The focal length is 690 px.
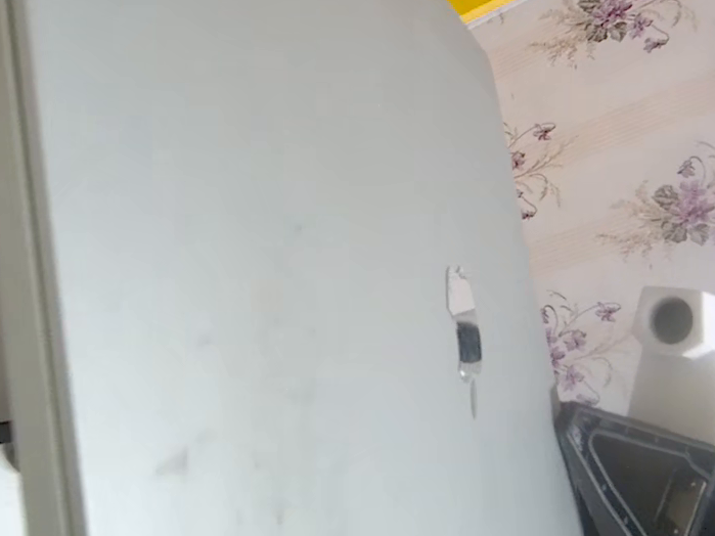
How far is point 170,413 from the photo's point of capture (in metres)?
0.068

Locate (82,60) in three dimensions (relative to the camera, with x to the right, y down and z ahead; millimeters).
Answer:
(-27, -19, 63)

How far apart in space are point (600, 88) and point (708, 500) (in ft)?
2.051

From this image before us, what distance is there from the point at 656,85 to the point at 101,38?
34.18 inches

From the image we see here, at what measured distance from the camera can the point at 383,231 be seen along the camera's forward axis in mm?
140

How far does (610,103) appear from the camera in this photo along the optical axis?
0.856 m

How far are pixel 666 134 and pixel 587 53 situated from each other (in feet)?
0.414

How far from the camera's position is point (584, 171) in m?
0.859

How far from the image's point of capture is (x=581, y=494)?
315 mm

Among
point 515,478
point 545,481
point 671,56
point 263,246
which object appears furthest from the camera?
point 671,56

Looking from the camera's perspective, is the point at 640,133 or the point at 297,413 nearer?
the point at 297,413

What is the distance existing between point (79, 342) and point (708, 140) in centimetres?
86.7

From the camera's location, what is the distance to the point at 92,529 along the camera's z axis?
0.056m

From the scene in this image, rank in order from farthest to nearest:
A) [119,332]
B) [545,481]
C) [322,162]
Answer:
[545,481] > [322,162] > [119,332]

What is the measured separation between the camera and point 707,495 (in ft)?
1.056

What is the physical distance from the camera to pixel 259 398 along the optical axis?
0.276ft

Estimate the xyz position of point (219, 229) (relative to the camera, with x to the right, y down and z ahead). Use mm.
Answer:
(-17, -4, 82)

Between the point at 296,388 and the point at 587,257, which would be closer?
the point at 296,388

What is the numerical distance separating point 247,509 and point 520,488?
0.514 ft

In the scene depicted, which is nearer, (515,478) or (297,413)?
(297,413)

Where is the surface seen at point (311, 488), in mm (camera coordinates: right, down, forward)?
(-7, 27, 94)

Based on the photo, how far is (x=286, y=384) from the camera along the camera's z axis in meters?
0.092

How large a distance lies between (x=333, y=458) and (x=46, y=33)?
0.222 ft
